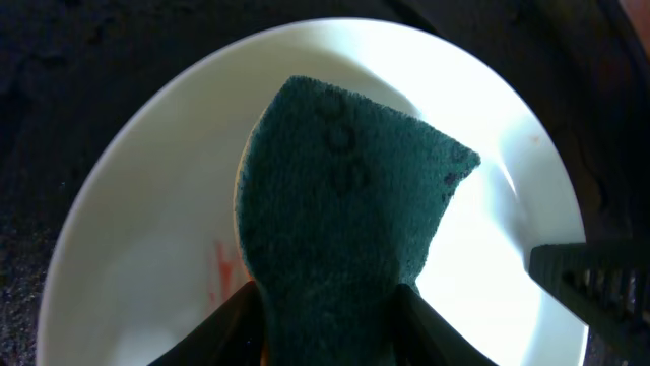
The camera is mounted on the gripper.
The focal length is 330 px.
[request] Is the sponge at (345, 203) positioned less than 2 inches from the arm's fingertips?
[reply] yes
[request] Forward gap along the gripper's pointing direction between gripper tips and the white plate at (132, 233)? I need it in inches. Just the number.
[reply] 0.5
[request] how to center the jaws on the white plate at (132, 233)? left or right, up or down, how much
I need it in inches. Just the number. Count left and up as positive.
[reply] 2.3, 0.6
